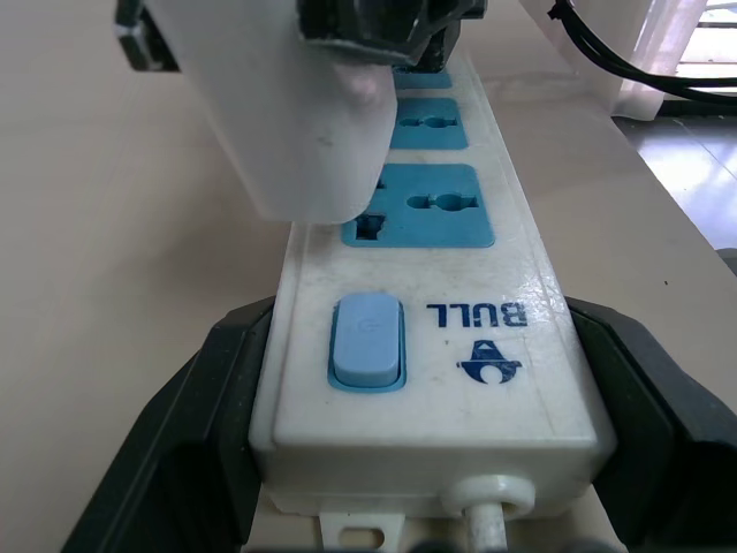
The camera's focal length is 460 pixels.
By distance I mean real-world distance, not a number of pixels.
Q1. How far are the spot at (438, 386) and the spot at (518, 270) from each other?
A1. Estimated: 3 cm.

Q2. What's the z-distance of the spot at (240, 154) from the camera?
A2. About 7 cm.

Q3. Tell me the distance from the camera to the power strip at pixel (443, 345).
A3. 8 cm from the camera.

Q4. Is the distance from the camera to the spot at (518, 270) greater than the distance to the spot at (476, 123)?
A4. No.

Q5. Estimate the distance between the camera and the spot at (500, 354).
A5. Estimated at 8 cm.

